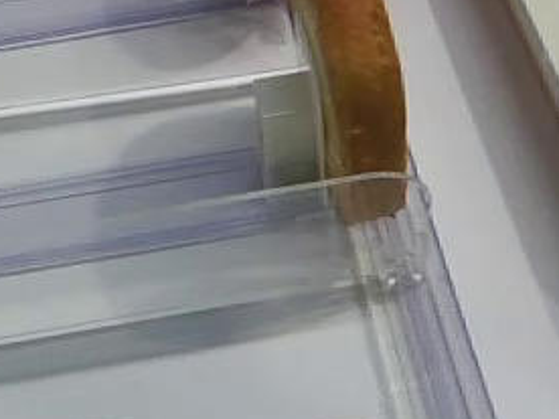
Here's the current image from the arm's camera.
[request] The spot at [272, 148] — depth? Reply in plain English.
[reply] The spot at [272, 148] lies at roughly 33.0 cm from the camera.
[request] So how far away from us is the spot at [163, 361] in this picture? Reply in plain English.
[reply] From where the picture was taken, the spot at [163, 361] is about 31.2 cm away.
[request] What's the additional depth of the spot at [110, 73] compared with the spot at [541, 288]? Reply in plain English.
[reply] The spot at [110, 73] is more remote from the camera than the spot at [541, 288] by 6.8 cm.
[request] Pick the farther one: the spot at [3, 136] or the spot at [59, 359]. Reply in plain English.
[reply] From the camera's viewpoint, the farther of the spot at [3, 136] and the spot at [59, 359] is the spot at [3, 136].
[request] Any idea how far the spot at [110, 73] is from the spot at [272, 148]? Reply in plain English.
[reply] Straight-line distance, the spot at [110, 73] to the spot at [272, 148]: 9.5 cm.
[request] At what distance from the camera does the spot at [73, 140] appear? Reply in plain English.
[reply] Looking through the camera, the spot at [73, 140] is about 37.2 cm away.
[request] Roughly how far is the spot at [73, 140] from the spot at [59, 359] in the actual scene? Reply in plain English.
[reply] The vector from the spot at [73, 140] to the spot at [59, 359] has a length of 9.4 cm.
